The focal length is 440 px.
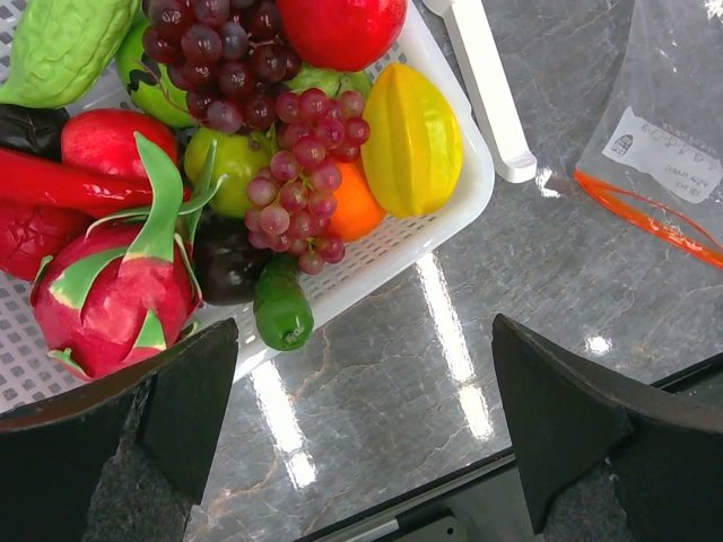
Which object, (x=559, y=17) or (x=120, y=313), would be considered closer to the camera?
(x=120, y=313)

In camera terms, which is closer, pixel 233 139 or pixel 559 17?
pixel 233 139

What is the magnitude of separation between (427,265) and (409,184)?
0.13 meters

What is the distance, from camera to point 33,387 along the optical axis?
0.916ft

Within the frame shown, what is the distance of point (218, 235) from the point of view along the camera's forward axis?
0.31 m

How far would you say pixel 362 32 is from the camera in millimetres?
239

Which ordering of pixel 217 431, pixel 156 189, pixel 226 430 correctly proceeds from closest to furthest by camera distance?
1. pixel 217 431
2. pixel 156 189
3. pixel 226 430

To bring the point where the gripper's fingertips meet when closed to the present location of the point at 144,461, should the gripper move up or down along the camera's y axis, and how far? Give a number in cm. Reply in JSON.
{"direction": "down", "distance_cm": 1.9}

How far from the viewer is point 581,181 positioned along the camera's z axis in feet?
1.39

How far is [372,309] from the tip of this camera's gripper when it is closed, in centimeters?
24.3

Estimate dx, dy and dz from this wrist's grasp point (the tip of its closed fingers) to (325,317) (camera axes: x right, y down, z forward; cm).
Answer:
(-2.5, 1.0, 12.9)

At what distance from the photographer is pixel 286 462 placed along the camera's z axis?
1.258ft

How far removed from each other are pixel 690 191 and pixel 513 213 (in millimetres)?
200

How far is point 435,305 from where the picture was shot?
40.3 cm

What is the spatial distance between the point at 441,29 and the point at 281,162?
0.23 m

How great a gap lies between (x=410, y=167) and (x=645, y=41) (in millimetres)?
338

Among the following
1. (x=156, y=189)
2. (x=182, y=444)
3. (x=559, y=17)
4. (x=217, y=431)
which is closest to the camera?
(x=182, y=444)

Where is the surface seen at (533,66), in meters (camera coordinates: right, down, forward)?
(0.156, -0.194, 0.412)

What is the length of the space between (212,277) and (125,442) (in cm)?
23.5

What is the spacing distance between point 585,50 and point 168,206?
1.336ft

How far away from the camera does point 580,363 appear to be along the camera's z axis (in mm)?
102

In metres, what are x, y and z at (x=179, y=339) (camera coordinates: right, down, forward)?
(-0.135, 0.047, 0.314)

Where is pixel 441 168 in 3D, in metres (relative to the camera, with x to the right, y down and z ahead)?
(0.047, -0.066, 0.283)

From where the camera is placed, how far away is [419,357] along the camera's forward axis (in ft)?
1.32

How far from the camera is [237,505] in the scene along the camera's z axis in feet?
1.24

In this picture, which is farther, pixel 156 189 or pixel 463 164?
pixel 463 164

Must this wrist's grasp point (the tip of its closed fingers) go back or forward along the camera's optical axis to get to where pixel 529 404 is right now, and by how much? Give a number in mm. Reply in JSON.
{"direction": "back", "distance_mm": 35}
